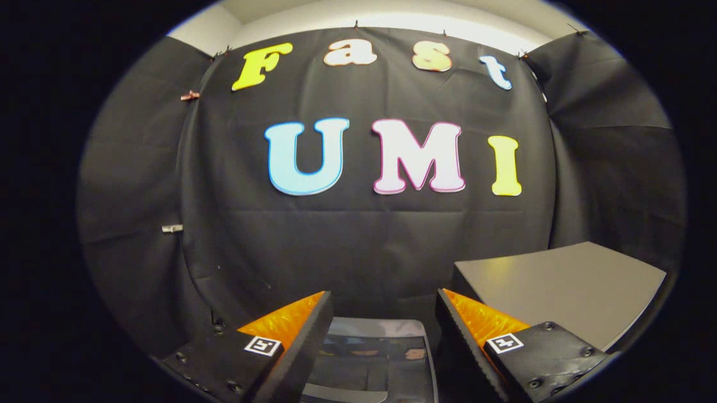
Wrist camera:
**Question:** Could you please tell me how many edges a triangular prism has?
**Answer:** Nine edges

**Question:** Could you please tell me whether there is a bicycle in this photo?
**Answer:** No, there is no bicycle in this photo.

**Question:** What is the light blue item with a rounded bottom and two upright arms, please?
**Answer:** It is a cut-out of the letter U.

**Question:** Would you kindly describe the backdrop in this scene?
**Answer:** The backdrop is a large black cloth held up with clips.

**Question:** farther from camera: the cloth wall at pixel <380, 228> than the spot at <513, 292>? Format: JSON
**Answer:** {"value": true}

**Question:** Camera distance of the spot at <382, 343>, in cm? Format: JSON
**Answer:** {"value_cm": 35.6}

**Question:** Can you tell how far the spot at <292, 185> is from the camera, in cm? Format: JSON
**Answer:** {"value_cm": 74.9}

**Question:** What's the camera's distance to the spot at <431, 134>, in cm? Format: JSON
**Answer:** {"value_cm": 74.8}

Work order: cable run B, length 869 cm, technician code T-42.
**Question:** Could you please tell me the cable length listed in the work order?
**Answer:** 869 cm

